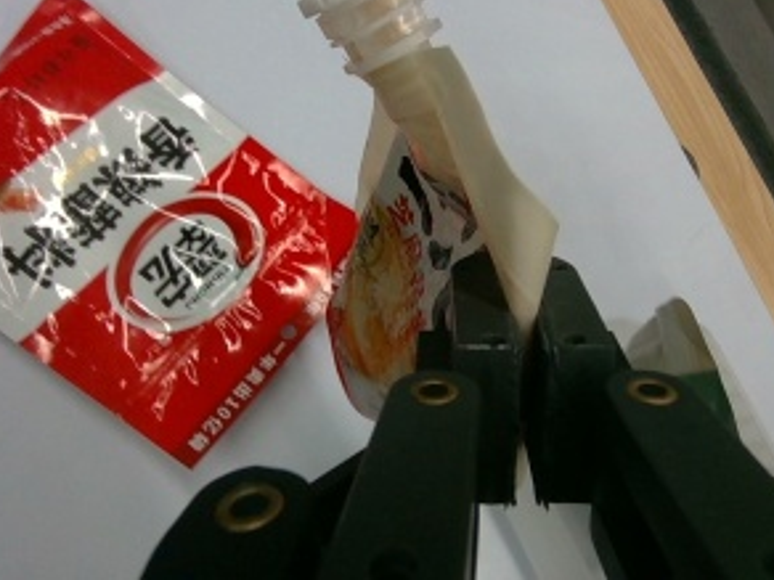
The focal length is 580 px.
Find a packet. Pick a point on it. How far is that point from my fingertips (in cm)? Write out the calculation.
Where the fingertips would meet: pixel (502, 295), depth ≈ 11.2 cm
Packet: pixel (104, 218), depth ≈ 29.4 cm
Forward = object depth − fingertip depth = 29.4 − 11.2 = 18.2 cm
Right of the fingertips ≈ -19.0 cm
Down from the fingertips ≈ -2.9 cm
Distance = √(forward² + right² + down²) = √(18.2² + (-19.0)² + (-2.9)²) = 26.5 cm
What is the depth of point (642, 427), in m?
0.065
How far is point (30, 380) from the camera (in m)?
0.272
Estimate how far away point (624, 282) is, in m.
0.400
